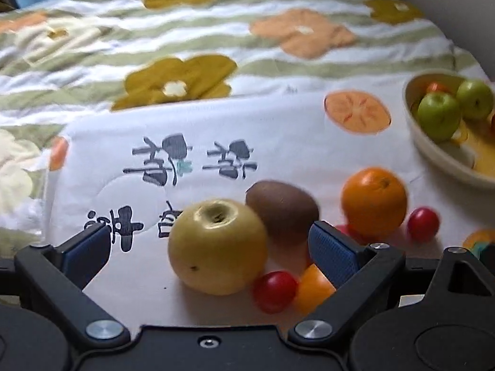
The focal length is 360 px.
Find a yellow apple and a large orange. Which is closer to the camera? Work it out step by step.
Yellow apple: at (218, 248), depth ≈ 22.5 cm
Large orange: at (373, 201), depth ≈ 25.6 cm
Comparison: 22.5 < 25.6
Closer: yellow apple
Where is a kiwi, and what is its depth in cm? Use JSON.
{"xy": [283, 208], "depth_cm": 27.1}
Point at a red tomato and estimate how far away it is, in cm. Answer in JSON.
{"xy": [276, 291], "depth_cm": 23.0}
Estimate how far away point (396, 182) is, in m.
0.261
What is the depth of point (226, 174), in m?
0.338
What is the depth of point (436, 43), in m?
0.808
